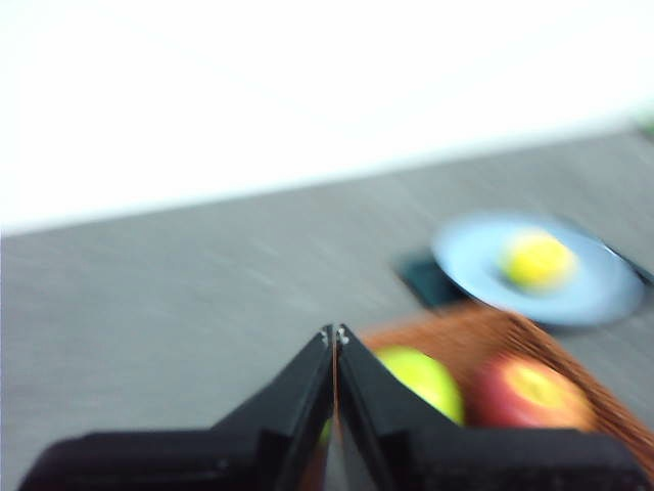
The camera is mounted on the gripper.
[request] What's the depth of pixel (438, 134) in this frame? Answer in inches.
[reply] 34.9 in
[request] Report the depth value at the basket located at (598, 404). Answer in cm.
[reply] 33.9 cm
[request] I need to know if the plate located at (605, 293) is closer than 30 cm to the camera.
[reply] no
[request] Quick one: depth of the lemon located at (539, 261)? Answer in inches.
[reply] 20.2 in
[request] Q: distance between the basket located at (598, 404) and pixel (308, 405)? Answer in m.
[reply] 0.331 m
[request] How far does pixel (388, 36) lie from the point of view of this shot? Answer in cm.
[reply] 75.4 cm
